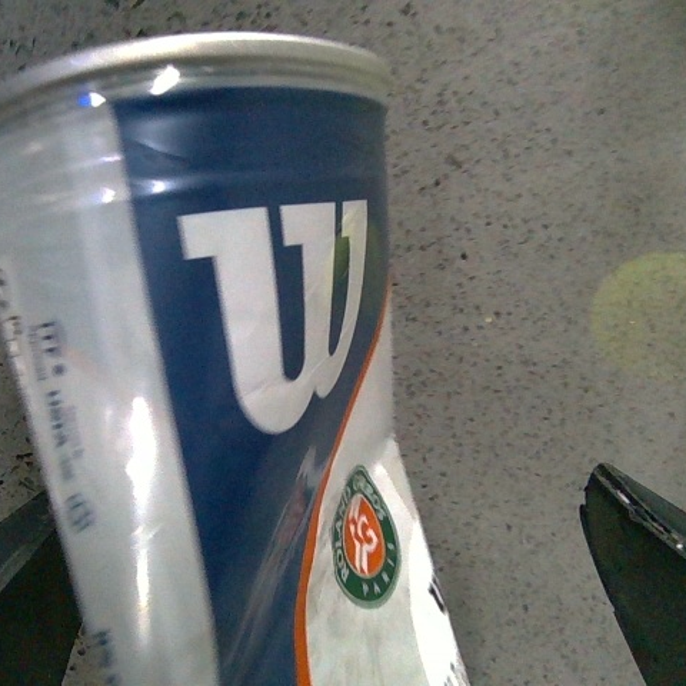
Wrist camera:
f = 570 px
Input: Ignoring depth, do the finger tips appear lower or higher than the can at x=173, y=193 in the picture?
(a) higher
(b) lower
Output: b
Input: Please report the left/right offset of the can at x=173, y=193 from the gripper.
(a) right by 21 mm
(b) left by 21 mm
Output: b
